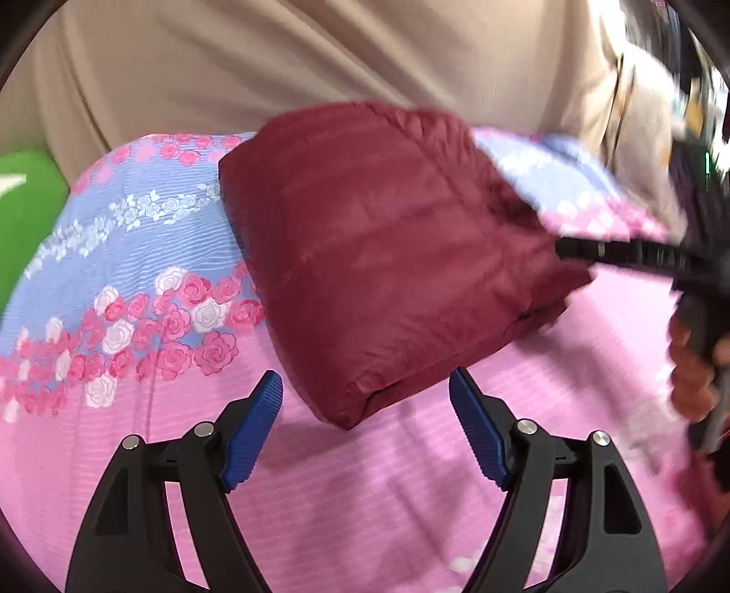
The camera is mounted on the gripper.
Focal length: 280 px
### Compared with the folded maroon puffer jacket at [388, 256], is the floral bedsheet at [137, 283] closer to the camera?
No.

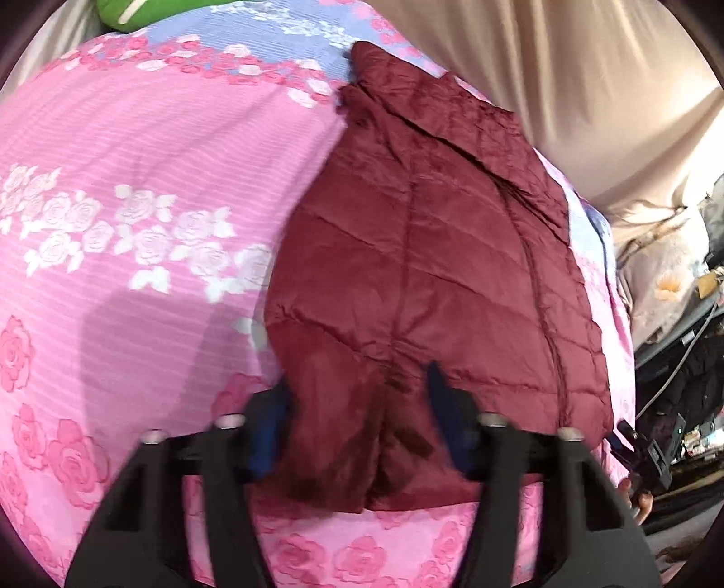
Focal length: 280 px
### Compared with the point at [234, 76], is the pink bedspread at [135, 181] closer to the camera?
Yes.

